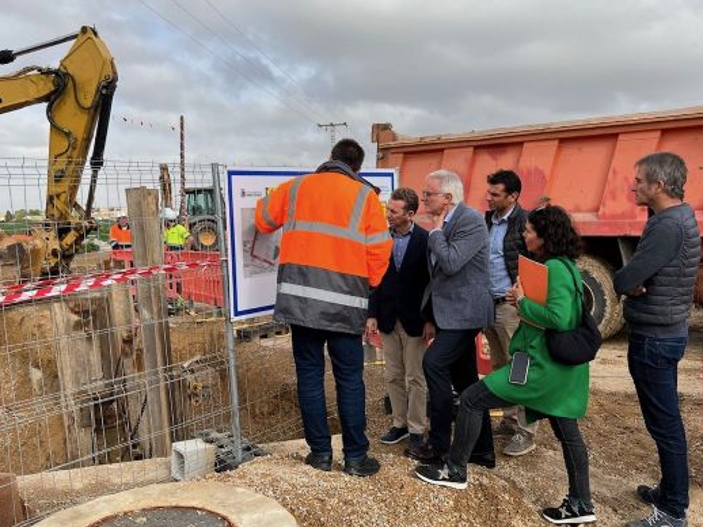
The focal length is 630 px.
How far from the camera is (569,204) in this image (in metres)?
7.92

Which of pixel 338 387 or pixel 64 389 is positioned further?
pixel 64 389

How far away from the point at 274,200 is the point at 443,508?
1.94m

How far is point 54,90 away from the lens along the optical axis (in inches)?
327

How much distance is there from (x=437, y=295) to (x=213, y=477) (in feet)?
5.65

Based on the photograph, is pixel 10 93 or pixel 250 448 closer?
pixel 250 448

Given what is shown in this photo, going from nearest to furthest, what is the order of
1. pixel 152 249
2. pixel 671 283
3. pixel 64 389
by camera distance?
pixel 671 283, pixel 152 249, pixel 64 389

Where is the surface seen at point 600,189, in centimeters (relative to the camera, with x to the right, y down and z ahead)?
(301, -90, 771)

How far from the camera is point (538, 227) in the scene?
3.24 m

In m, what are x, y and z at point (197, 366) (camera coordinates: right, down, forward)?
(-1.14, 0.76, 4.63)

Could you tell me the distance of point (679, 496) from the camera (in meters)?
3.38

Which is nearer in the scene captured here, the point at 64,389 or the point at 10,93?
the point at 64,389

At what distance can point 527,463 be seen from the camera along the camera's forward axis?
13.8 feet

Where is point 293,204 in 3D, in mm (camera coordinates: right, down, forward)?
(-326, -333, 3539)

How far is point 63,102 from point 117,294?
12.7 ft

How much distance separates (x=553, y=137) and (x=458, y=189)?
189 inches

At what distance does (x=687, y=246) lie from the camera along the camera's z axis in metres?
3.20

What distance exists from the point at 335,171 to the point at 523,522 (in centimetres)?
218

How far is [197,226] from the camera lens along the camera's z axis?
512cm

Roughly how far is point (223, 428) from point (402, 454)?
138 centimetres

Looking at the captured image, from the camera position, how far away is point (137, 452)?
5519mm

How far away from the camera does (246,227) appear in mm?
3999

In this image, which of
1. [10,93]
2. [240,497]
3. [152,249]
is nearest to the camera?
[240,497]
